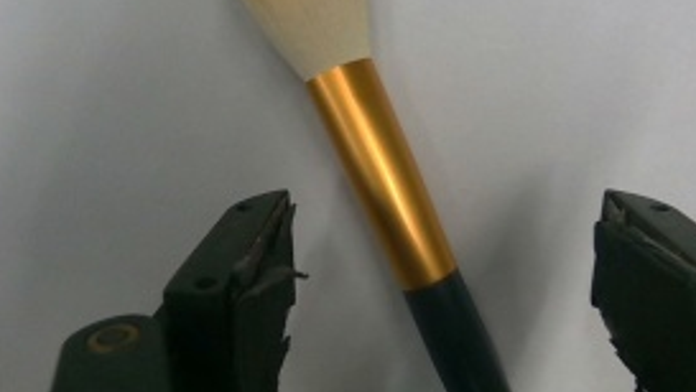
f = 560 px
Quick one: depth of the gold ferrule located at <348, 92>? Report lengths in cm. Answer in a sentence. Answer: The estimated depth of the gold ferrule located at <348, 92> from the camera is 10.6 cm.
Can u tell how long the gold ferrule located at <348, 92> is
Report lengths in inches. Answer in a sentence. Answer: The physical length of the gold ferrule located at <348, 92> comes to roughly 1.8 in.
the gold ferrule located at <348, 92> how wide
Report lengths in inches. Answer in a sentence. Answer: The width of the gold ferrule located at <348, 92> is 0.5 in.
